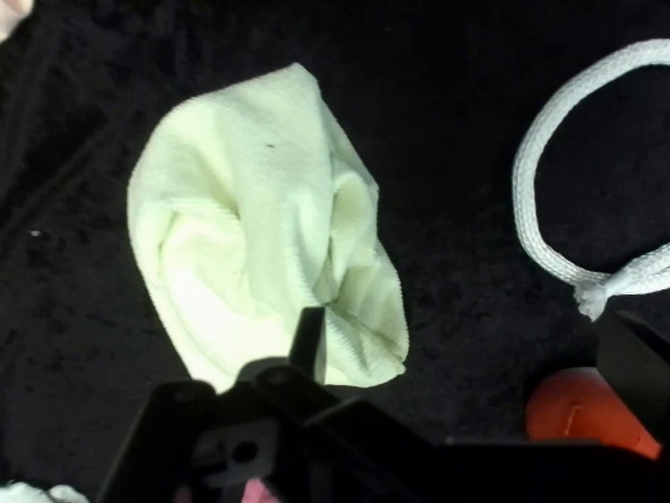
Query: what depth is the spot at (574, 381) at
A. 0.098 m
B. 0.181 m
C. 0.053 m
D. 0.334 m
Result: D. 0.334 m
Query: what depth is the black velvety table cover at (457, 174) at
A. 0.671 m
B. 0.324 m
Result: B. 0.324 m
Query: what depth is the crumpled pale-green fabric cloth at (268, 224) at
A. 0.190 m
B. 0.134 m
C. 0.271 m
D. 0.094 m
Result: C. 0.271 m
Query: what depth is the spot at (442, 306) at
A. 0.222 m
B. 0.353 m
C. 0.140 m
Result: B. 0.353 m
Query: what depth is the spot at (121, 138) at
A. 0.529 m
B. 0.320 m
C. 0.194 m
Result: B. 0.320 m
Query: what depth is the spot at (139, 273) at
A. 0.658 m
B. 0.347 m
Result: B. 0.347 m
